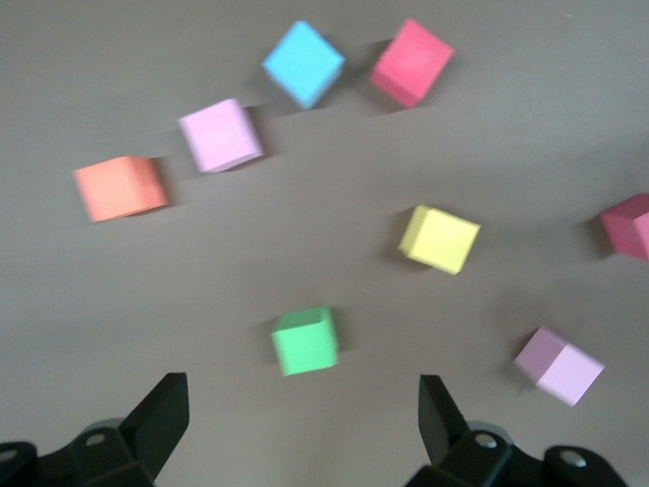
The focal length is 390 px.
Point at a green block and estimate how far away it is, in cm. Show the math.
Position in the image: (304, 340)
Edges: (299, 310), (311, 370)
Size in the image = sqrt((311 - 299)^2 + (370 - 310)^2) = 61 px
Physical size ≈ 7.9 cm
Distance from the camera = focal length * physical size / size in the image = 390 * 7.9 / 61 = 50.5 cm
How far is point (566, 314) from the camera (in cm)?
54.0
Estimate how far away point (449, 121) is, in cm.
49.2
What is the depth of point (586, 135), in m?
0.496
